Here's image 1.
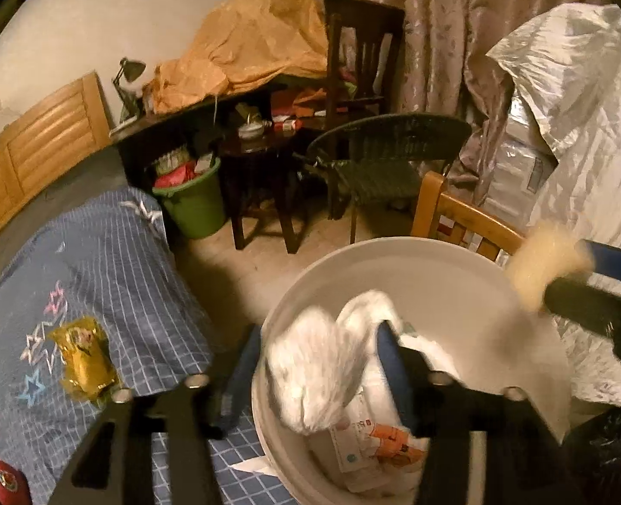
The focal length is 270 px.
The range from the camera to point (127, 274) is 28.9 cm.
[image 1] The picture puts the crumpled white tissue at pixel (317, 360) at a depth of 9.1 cm.
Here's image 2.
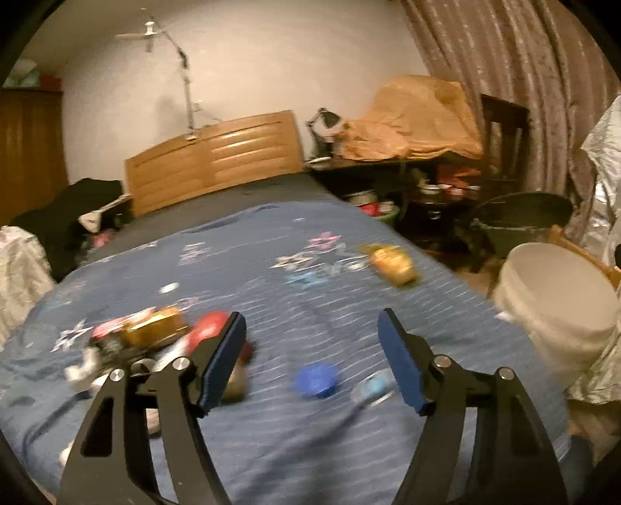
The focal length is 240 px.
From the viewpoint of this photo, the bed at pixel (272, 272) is 44.3 cm away.
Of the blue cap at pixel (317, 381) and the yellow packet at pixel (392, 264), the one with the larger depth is the yellow packet.
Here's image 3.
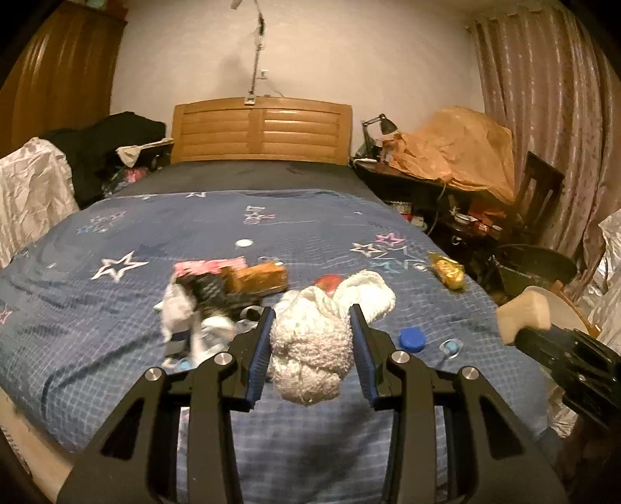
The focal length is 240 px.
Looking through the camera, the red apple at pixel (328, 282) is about 32.9 cm away.
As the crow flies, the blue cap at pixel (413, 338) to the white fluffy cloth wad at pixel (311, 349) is 25.4 cm.
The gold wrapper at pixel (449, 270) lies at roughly 42.9 cm from the camera.
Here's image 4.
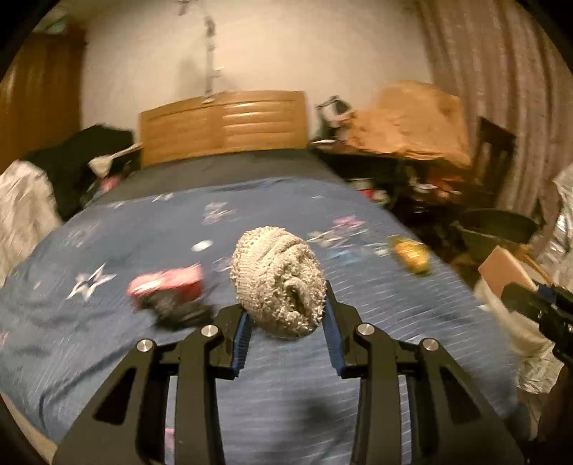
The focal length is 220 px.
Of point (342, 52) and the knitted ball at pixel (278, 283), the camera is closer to the knitted ball at pixel (278, 283).
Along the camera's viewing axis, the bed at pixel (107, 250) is 47.3 cm out.
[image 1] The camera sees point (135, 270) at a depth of 30.2 cm.
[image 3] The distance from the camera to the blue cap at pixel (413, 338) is 29.2 cm.
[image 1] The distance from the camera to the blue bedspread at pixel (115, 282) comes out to 27.1 cm.
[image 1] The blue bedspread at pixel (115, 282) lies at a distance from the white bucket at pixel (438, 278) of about 38.7 cm.
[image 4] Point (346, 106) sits 138.2 cm from the camera.
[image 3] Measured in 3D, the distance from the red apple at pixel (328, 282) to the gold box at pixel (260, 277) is 10.6 cm.
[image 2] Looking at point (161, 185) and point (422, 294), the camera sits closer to point (422, 294).
